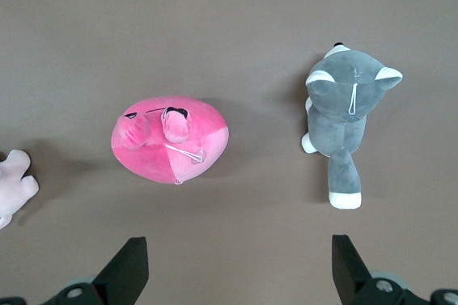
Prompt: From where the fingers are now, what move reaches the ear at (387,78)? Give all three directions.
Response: right 19.5 cm, up 9.7 cm, forward 29.5 cm

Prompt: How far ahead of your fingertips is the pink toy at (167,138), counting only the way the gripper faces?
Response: 27.0 cm

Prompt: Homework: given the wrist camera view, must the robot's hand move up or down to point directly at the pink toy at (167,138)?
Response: up

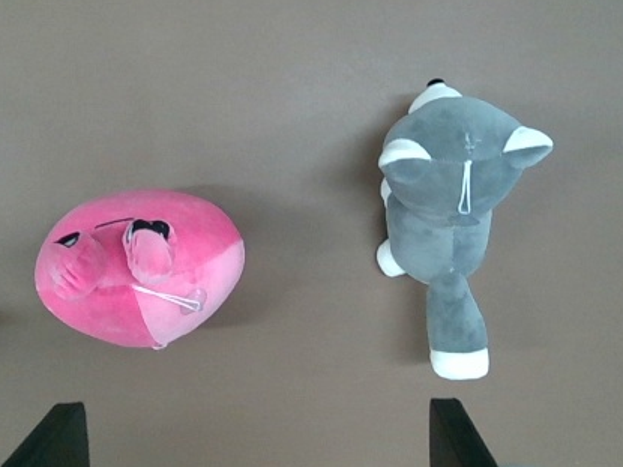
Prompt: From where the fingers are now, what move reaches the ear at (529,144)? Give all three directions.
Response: right 19.7 cm, up 6.8 cm, forward 30.3 cm

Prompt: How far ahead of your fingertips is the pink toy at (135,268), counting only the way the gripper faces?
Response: 27.1 cm

